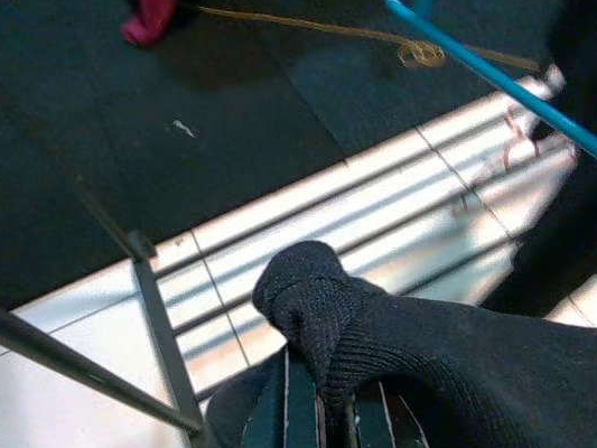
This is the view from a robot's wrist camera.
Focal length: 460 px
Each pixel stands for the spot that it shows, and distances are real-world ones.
* **est. distance the spot at pixel (x=460, y=126) to the spot at pixel (x=310, y=195):** 38.9 centimeters
* **shallower of the spot at pixel (x=310, y=195) and the spot at pixel (x=341, y=435):** the spot at pixel (x=341, y=435)
* **viewer distance to the spot at pixel (x=360, y=98):** 108.4 centimeters
* **the spot at pixel (x=408, y=155) distance from viewpoint:** 101.0 centimeters
* **the spot at pixel (x=341, y=286) depth estimate:** 9.7 centimeters
* **the spot at pixel (x=367, y=215) camera distance:** 94.7 centimeters
* **the spot at pixel (x=460, y=126) camera range:** 104.1 centimeters
